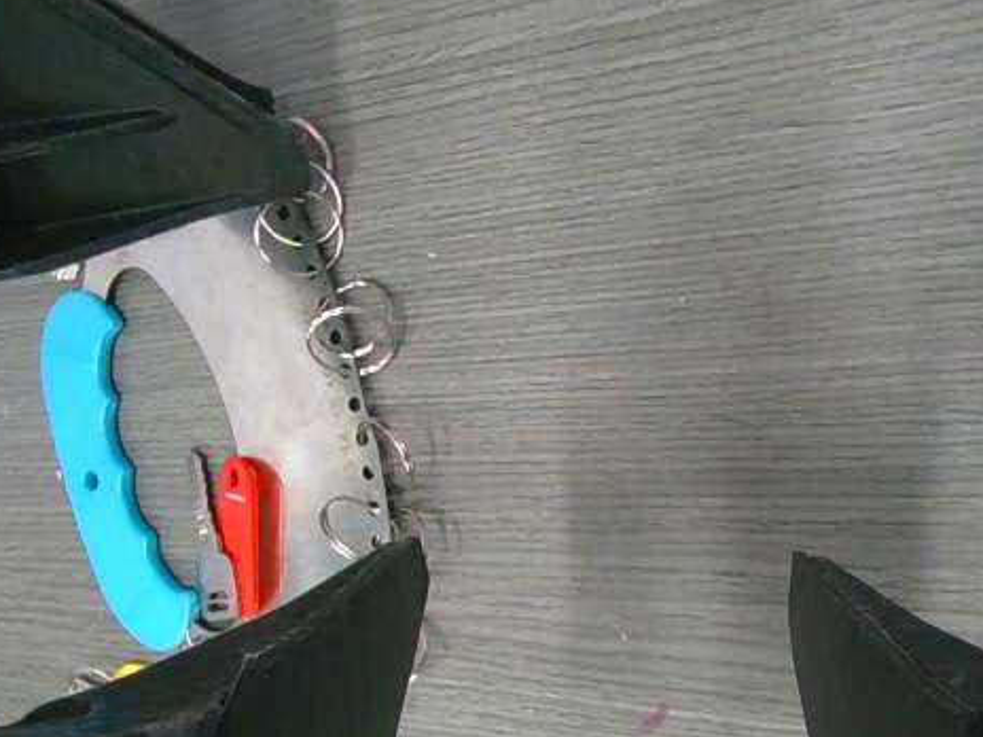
(1) In a selfie-style mirrored version of this photo, is the tag located at <96, 464> on the right side? Answer in JSON.
Solution: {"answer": "yes"}
(2) If the tag located at <96, 464> rolls and bumps the red key located at <246, 526>, does the red key located at <246, 526> get pushed left or right as the camera sees it? Answer in JSON.
Solution: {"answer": "right"}
